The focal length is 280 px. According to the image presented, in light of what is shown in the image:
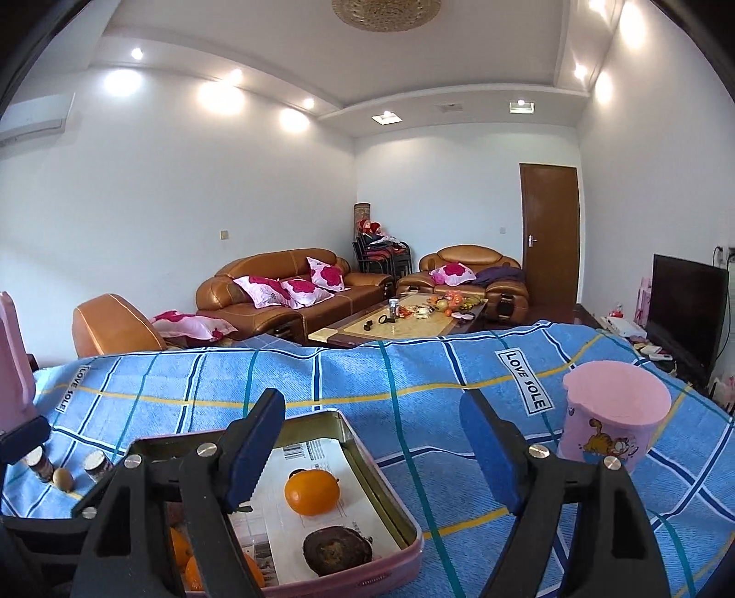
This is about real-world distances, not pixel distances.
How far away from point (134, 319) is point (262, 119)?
283.5 centimetres

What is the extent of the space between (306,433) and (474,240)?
4.03 m

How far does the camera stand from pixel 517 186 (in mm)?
3304

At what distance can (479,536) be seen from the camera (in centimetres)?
13.7

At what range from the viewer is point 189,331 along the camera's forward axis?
1199mm

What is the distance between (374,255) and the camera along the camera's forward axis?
380.9 cm

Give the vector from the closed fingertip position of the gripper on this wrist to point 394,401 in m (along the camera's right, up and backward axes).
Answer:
(0.023, -0.049, -0.148)

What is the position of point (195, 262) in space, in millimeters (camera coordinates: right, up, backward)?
(-1577, 491, -2170)

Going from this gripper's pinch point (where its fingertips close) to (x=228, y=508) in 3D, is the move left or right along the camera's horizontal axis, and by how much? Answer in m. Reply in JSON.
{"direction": "left", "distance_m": 0.040}

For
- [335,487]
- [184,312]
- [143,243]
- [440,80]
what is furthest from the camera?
[440,80]

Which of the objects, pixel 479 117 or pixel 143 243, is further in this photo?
pixel 479 117

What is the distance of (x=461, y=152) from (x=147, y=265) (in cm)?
416.2

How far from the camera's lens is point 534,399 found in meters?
0.26

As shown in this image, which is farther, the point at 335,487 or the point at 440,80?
the point at 440,80

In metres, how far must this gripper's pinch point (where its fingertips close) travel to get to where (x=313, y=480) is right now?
0.10

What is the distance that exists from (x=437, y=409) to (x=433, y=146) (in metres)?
4.45

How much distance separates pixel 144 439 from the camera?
169 millimetres

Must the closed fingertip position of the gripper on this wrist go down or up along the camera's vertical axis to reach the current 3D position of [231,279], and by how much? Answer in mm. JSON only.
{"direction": "up", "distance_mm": 356}

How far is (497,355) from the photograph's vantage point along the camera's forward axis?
1.031 feet

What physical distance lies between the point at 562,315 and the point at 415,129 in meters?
3.50

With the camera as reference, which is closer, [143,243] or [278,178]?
[143,243]

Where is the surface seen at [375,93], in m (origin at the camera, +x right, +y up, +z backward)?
(0.065, 2.893, -2.817)

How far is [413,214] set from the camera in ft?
13.34

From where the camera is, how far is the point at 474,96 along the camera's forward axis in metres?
2.54

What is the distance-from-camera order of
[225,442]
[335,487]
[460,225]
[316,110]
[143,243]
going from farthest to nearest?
[460,225]
[316,110]
[143,243]
[335,487]
[225,442]

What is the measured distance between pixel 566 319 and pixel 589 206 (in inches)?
63.90

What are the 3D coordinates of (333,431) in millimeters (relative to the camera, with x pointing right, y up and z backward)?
(-34, -104, -241)
